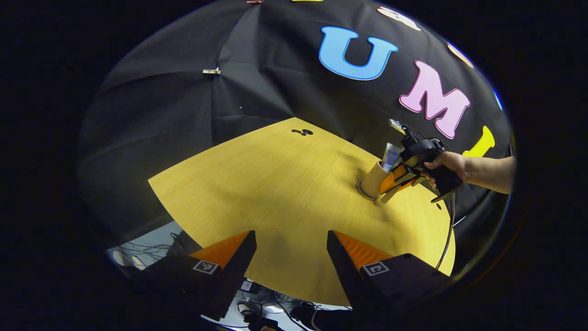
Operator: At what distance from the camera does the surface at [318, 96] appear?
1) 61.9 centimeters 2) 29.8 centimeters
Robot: 1
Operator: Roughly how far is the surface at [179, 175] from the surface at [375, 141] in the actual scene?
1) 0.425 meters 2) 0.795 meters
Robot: 2
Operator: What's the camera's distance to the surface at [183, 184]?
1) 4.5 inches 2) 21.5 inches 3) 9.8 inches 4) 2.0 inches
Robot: 3
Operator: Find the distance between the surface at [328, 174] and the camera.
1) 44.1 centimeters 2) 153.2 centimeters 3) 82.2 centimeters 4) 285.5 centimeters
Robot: 1
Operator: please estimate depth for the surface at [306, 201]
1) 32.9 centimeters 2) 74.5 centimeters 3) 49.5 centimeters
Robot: 1
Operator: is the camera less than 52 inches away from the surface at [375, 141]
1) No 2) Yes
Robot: 2
